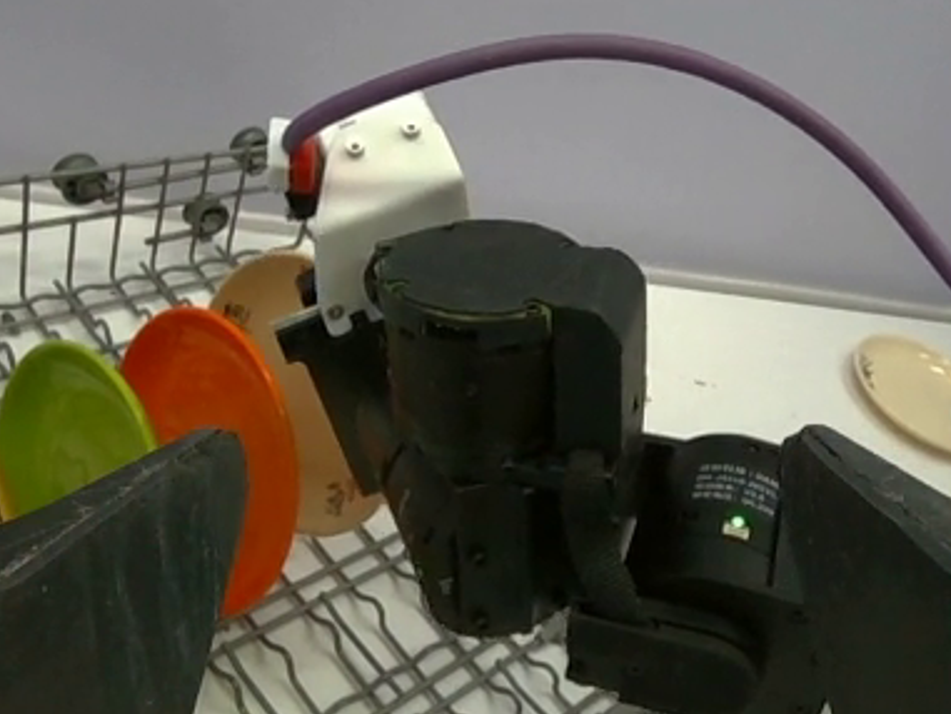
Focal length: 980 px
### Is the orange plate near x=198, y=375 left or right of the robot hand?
left

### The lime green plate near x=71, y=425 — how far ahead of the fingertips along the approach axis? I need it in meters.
0.167 m

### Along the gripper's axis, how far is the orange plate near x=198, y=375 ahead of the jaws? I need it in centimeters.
20.3 cm

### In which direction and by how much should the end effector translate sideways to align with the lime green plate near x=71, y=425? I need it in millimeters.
left by 212 mm

